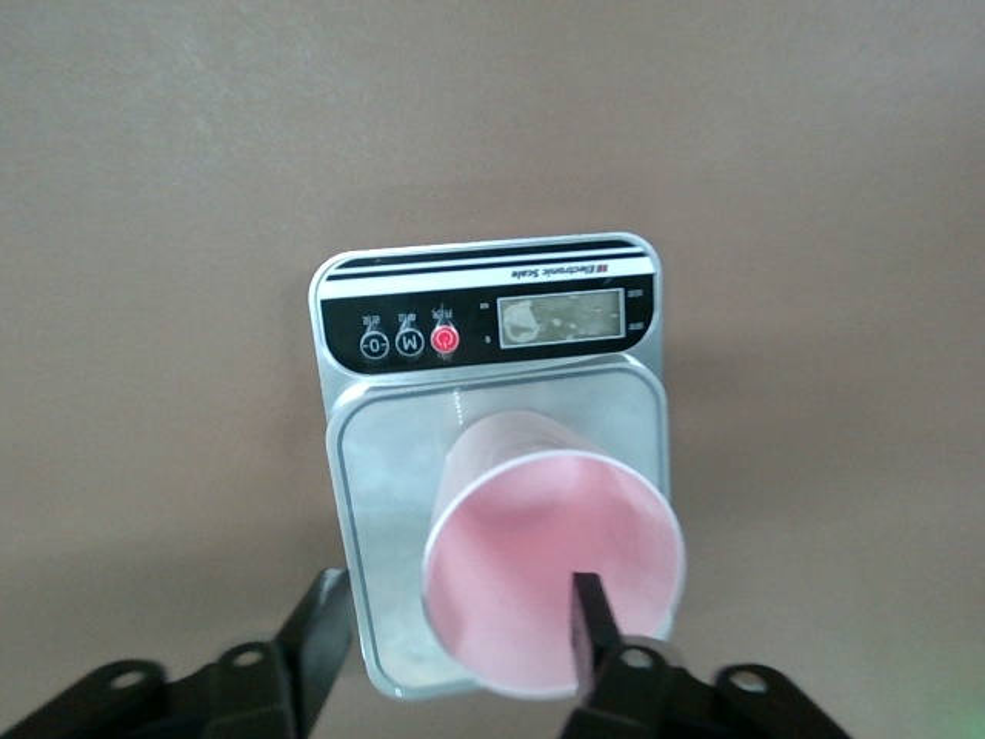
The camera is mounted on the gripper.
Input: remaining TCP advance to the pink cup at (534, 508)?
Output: about 9.5 centimetres
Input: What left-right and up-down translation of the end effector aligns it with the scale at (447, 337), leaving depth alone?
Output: 1.1 centimetres left, 7.0 centimetres up
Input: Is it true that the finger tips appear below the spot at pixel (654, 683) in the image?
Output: no
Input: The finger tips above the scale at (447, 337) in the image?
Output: no
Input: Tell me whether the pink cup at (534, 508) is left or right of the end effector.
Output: right
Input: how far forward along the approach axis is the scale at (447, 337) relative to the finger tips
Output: about 9.3 centimetres
